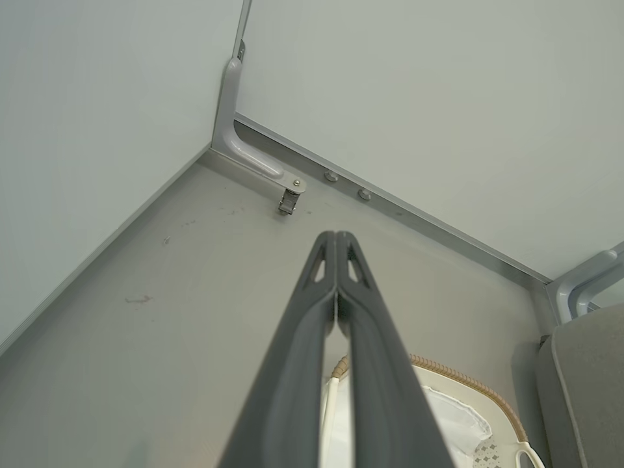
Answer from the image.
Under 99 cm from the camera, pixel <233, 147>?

Yes.

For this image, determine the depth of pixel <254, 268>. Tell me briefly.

58.6 cm, roughly.

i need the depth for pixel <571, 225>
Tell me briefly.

Estimated at 68.4 cm.

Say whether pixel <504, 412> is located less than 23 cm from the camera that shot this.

No.

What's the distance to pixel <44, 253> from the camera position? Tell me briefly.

Close to 32.3 cm.

